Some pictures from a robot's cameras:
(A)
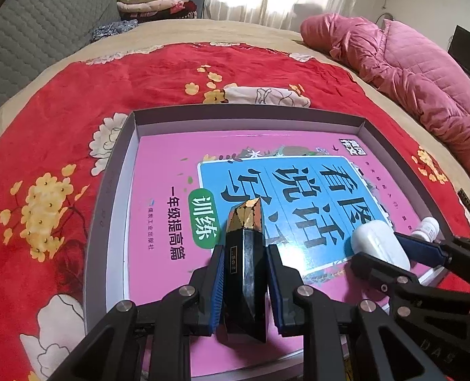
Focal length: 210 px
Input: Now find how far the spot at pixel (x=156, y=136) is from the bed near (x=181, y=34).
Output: It comes to 75.4 cm.
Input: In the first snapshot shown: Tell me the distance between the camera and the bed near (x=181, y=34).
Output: I'd estimate 65.4 cm.
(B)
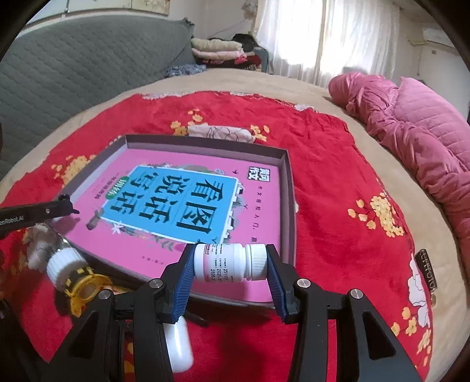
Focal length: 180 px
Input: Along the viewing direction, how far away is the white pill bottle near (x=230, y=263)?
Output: Maybe 10.2 cm.
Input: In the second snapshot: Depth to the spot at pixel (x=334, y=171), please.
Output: That's 29.1 cm.
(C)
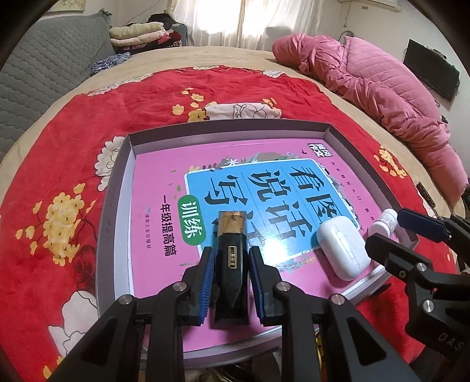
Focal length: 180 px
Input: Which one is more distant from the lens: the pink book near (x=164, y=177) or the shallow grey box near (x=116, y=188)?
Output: Looks like the pink book.
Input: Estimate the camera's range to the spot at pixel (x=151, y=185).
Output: About 17.0 cm from the camera.
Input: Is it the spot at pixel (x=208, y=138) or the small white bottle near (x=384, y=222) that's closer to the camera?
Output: I'd say the small white bottle near (x=384, y=222).
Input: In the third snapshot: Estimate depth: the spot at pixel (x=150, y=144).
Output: 19.6 cm.
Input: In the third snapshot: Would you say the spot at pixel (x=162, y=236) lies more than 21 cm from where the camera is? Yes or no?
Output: No.
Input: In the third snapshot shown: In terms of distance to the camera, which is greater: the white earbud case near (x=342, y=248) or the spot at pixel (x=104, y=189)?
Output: Probably the spot at pixel (x=104, y=189).
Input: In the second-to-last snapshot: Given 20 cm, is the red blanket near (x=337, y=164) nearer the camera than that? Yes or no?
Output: No.
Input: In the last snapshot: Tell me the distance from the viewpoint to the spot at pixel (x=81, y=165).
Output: Roughly 17.3 cm.
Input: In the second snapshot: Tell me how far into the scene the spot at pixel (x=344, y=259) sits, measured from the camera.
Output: The depth is 17.2 cm.
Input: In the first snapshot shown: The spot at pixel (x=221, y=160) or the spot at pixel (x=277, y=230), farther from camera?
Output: Probably the spot at pixel (x=221, y=160).
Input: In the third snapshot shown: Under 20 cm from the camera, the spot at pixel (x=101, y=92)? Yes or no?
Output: No.
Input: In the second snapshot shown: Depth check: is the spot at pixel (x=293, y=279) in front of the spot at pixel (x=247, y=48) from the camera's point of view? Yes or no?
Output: Yes.
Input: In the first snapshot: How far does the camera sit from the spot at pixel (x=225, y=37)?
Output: I'd say 66.2 cm.
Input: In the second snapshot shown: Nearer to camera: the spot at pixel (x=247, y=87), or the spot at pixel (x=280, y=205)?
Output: I'd say the spot at pixel (x=280, y=205).
